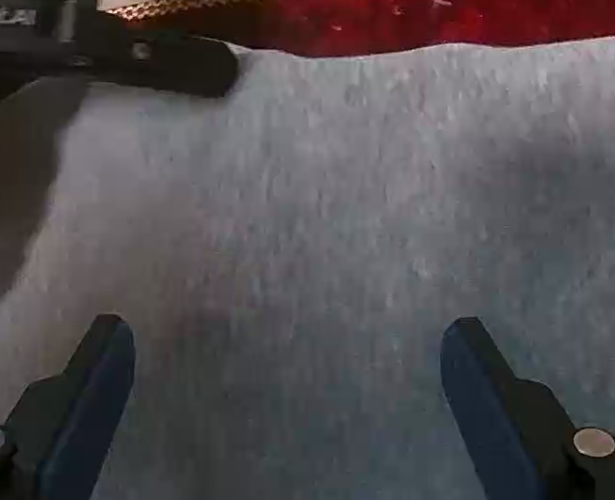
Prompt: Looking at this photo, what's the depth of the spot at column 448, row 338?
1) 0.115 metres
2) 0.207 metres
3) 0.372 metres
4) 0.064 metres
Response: 1

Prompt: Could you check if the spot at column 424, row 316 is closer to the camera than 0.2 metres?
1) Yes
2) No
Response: 1

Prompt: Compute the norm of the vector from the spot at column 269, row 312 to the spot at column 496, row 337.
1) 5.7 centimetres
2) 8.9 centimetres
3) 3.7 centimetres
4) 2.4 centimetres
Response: 1

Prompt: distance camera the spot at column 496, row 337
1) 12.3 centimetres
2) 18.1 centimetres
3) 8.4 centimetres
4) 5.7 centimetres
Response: 1

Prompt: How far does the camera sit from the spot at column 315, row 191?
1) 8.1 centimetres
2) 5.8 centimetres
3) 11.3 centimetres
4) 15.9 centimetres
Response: 4

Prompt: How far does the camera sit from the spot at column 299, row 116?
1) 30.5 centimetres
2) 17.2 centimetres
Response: 2

